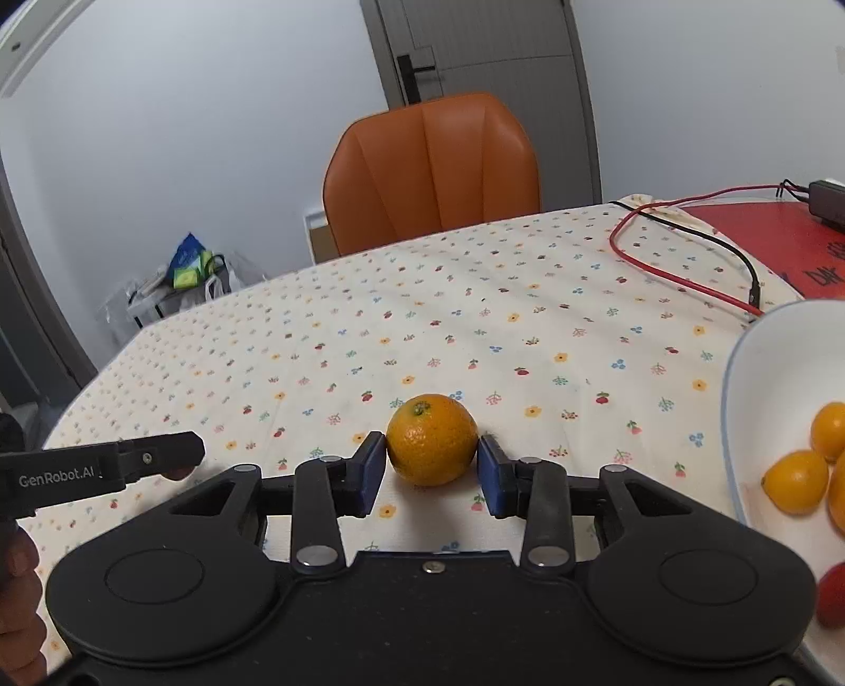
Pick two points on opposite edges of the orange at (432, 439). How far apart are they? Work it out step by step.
Real size ≈ 3.9 cm
Edge pixels: (419, 395), (446, 484)
Size in pixels = sqrt((446 - 419)^2 + (484 - 395)^2) = 93 px
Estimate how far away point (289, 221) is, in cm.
175.9
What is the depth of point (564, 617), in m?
0.04
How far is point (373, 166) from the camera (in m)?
0.84
